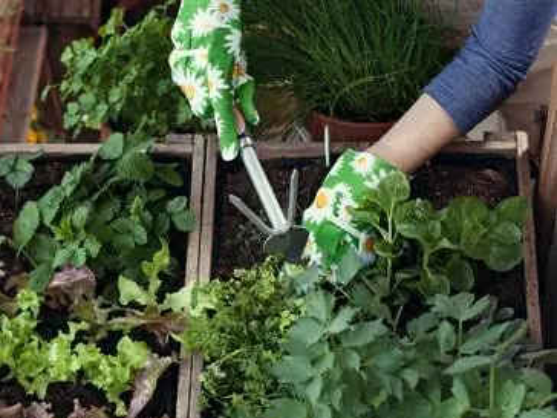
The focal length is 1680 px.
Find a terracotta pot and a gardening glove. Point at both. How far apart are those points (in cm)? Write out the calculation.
Terracotta pot: pixel (346, 129), depth ~ 245.5 cm
Gardening glove: pixel (338, 219), depth ~ 214.4 cm
Offset across the image ~ 14.4 cm
Depth offset = 245.5 - 214.4 = 31.1 cm
Straight-line distance = sqrt(offset across the image**2 + depth offset**2) = sqrt(14.4**2 + 31.1**2) = 34.3 cm
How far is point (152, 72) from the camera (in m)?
2.449
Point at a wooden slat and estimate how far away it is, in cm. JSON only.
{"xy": [26, 149], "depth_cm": 239.0}
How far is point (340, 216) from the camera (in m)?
2.146
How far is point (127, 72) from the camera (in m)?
2.415
